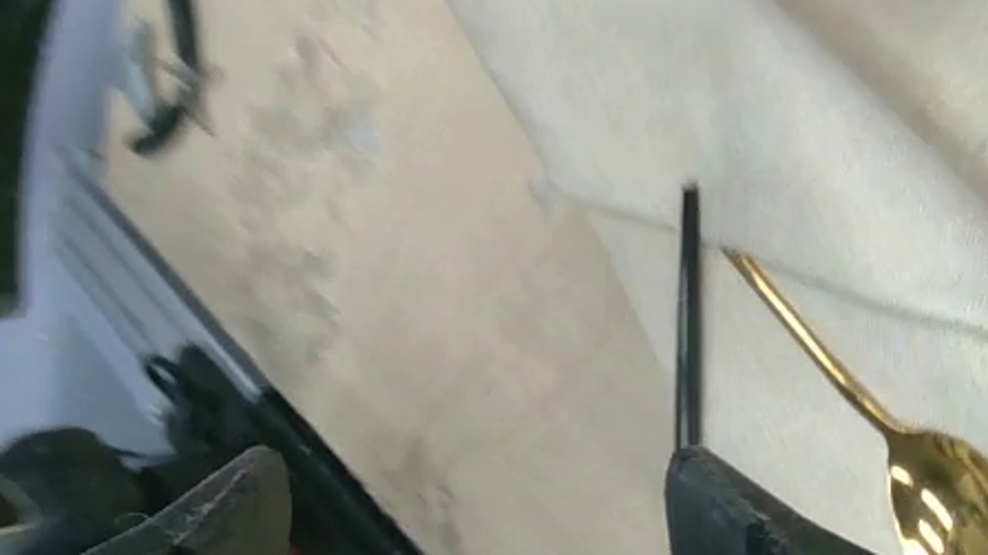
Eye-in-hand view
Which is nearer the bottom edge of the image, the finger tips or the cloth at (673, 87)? The finger tips are nearer the bottom of the image than the cloth at (673, 87).
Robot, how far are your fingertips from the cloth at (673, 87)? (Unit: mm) Looks like 168 mm.
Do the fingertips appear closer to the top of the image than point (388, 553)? Yes.
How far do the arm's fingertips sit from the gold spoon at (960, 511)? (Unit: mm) That's about 158 mm.
